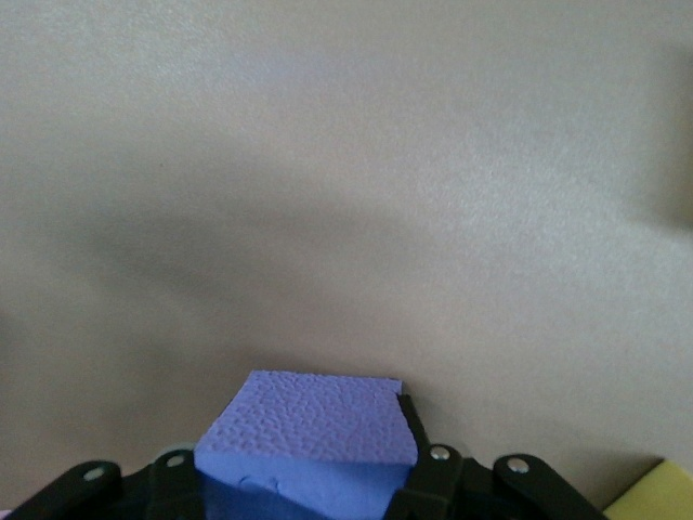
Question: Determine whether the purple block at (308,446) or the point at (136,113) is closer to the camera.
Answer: purple block at (308,446)

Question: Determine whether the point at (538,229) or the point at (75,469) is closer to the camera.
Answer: point at (75,469)

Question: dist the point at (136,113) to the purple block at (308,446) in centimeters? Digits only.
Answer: 13.0

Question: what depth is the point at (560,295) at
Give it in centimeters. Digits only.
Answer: 15.0

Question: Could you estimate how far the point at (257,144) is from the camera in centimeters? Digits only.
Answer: 15.0

